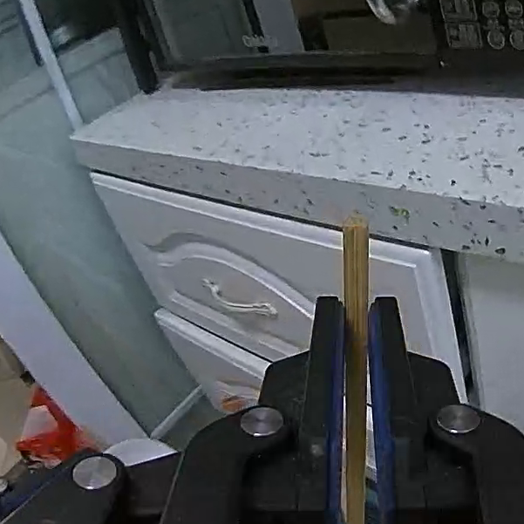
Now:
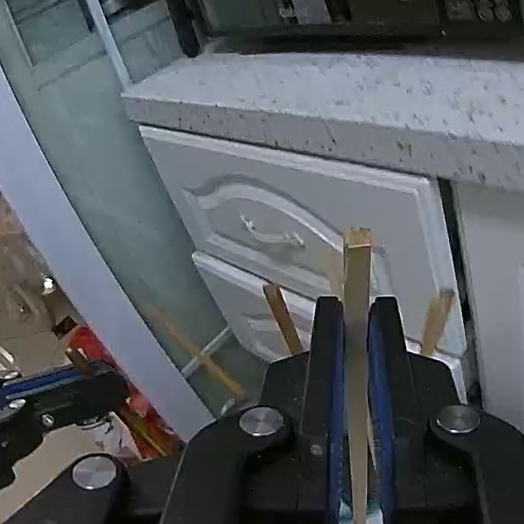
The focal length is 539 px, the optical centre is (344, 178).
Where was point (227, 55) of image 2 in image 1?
[188, 91]
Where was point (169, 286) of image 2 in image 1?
[133, 345]
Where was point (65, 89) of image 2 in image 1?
[9, 130]
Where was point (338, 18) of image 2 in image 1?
[314, 48]
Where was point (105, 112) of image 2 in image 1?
[53, 156]
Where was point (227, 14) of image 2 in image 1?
[188, 45]
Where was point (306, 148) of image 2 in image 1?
[276, 208]
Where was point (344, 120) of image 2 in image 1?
[323, 177]
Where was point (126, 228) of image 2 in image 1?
[83, 284]
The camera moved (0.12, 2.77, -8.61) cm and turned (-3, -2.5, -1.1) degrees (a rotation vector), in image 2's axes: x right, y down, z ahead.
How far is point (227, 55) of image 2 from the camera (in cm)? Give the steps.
Match in image 1: (188, 91)
Lens distortion: too large to triangulate
Depth by eye ≈ 68.5 cm
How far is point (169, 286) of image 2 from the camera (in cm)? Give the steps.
Match in image 1: (133, 345)
Lens distortion: too large to triangulate
Depth by eye ≈ 85.9 cm
